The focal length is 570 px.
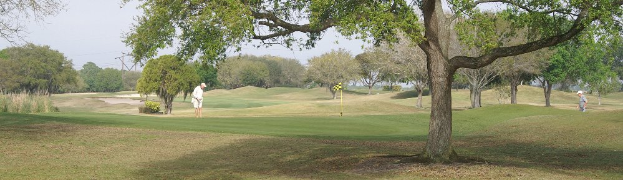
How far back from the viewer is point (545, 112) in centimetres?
4144

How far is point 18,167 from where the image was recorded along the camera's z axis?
1434 centimetres

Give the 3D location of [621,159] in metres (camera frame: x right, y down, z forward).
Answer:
(8.69, 1.95, 16.06)

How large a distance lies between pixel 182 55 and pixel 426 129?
19332mm

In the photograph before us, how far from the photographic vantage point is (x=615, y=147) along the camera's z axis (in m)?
19.6

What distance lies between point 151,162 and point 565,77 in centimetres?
6450

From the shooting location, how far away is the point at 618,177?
1239 centimetres

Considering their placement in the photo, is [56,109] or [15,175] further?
[56,109]

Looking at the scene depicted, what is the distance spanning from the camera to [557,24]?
14.8 m

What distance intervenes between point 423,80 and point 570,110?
30999mm

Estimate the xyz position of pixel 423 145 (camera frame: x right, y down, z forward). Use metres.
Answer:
(4.20, 2.08, 21.56)

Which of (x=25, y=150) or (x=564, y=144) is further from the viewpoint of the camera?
(x=564, y=144)

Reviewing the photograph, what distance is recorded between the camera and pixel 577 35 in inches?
558

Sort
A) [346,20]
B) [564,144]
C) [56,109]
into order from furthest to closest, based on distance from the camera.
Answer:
1. [56,109]
2. [564,144]
3. [346,20]

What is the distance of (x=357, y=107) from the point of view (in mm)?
57844

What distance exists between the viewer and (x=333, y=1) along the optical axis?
43.8ft

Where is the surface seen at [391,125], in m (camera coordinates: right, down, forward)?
(4.86, 2.17, 34.62)

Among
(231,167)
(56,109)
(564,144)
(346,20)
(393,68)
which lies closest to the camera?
(346,20)

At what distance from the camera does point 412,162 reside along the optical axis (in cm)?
1455

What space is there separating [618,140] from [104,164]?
59.1ft

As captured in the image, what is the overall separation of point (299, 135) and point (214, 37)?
11328mm

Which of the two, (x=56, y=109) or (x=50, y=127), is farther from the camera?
(x=56, y=109)

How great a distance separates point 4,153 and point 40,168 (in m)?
2.88
